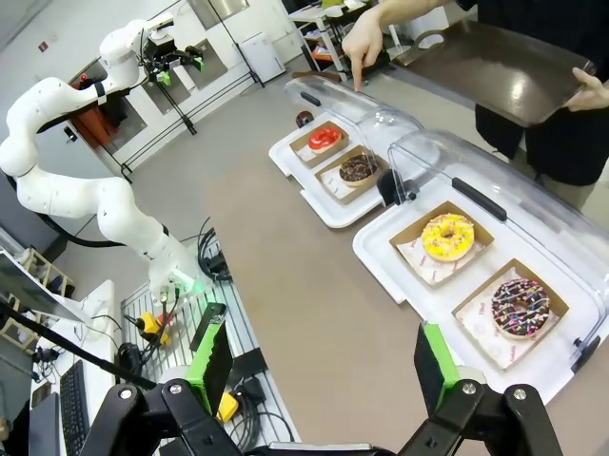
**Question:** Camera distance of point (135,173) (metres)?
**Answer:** 3.934 metres

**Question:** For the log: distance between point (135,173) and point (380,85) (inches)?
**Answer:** 119.4 inches

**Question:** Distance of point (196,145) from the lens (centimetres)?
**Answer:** 356.8 centimetres

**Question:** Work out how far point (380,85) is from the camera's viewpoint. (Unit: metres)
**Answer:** 2.839 metres

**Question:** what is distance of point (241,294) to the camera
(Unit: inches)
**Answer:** 28.9 inches

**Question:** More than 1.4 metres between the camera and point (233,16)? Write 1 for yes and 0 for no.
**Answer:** 1

